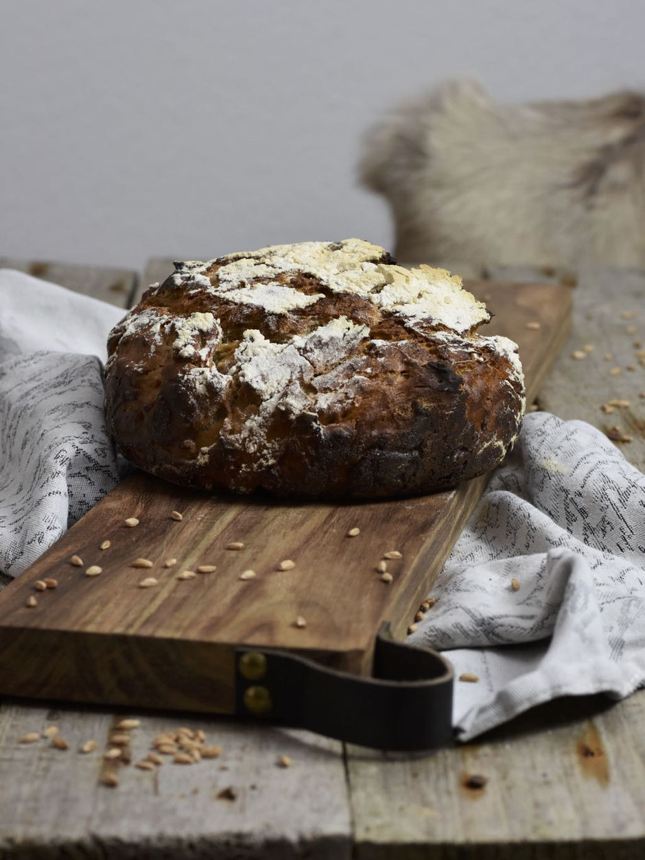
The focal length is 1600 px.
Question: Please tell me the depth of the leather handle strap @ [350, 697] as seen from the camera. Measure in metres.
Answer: About 0.550 metres.

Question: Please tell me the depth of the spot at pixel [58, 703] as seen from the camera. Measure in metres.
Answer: About 0.585 metres.

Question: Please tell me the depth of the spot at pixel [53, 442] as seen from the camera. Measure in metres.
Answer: About 0.725 metres.

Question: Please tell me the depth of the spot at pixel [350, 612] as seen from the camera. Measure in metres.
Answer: About 0.588 metres.

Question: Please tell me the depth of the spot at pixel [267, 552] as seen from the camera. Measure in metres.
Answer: About 0.632 metres.

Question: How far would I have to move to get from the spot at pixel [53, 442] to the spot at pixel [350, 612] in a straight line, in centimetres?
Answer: About 20.0 centimetres.

